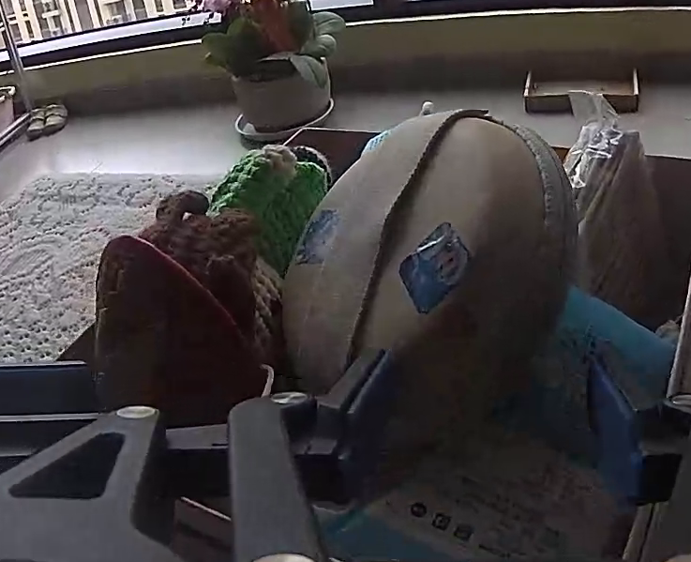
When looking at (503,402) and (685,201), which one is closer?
(503,402)

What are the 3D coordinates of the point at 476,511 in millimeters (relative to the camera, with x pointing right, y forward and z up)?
(31, 170, -59)

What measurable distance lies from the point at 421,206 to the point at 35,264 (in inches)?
13.52

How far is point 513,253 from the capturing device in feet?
0.537

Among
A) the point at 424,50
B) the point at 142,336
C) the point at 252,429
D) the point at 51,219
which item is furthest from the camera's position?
the point at 424,50

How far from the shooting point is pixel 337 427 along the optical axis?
0.113m

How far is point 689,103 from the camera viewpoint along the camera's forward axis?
60.35 inches

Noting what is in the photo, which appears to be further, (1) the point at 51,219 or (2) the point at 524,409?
(1) the point at 51,219

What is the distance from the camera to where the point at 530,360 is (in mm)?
172

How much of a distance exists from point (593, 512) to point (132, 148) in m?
2.021

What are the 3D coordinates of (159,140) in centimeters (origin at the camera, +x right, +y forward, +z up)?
(-56.2, 201.2, 40.0)

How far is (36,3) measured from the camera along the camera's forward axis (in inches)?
91.01

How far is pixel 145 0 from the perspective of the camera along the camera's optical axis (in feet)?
7.221

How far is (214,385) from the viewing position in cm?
20.3

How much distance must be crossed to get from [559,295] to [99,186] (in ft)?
1.371

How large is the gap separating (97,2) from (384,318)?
8.100 feet

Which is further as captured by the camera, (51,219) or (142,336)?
(51,219)

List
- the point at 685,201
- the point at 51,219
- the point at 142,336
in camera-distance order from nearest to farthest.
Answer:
the point at 142,336 < the point at 685,201 < the point at 51,219

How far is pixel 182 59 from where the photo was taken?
2109 mm

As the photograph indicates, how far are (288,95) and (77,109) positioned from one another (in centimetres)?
105.8

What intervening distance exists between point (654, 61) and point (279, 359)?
1.782m

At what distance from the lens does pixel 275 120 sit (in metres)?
1.798

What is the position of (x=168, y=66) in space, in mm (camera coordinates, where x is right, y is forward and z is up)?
(-591, 2141, 667)
